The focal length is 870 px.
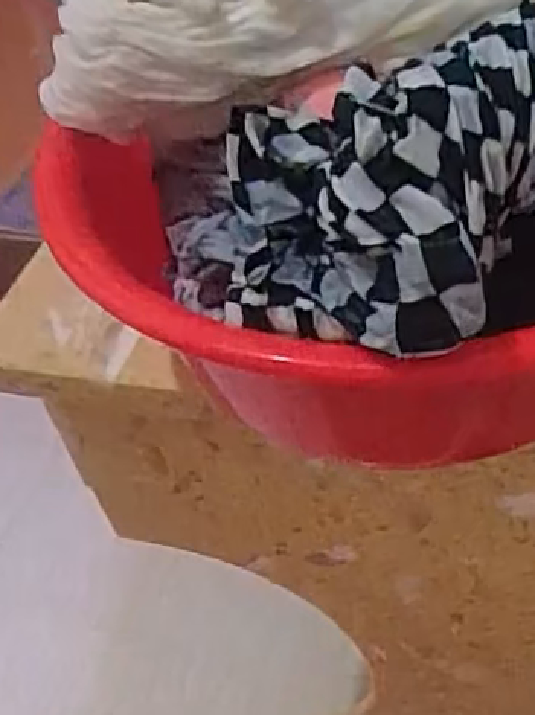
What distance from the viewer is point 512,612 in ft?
1.885

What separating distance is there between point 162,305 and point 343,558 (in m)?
0.322

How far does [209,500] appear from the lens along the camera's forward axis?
1.917 feet

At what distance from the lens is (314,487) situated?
20.95 inches

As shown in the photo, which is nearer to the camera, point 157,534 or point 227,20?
point 227,20

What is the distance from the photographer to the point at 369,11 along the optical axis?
0.362 meters

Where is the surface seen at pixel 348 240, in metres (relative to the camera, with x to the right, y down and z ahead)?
(0.026, -0.037, 0.283)

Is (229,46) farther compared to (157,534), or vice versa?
(157,534)

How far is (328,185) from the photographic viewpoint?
11.16 inches

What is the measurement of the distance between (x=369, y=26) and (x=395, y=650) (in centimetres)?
48.4

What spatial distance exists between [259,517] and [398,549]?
0.317 feet

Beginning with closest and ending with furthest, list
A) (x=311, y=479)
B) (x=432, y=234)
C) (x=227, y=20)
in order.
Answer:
(x=432, y=234) → (x=227, y=20) → (x=311, y=479)

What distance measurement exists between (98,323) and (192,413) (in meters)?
0.078

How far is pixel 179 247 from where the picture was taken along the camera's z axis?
15.82 inches

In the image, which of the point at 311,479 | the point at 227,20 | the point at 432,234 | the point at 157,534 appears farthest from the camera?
the point at 157,534

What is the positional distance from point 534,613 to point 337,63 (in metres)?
0.390

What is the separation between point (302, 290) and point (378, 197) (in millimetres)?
50

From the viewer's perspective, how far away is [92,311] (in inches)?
20.44

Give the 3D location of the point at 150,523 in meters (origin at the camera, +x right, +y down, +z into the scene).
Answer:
(-0.085, 0.123, 0.634)

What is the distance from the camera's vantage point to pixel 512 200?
1.029 feet

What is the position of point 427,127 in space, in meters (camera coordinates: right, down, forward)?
(0.051, -0.071, 0.278)

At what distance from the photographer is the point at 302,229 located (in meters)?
0.312
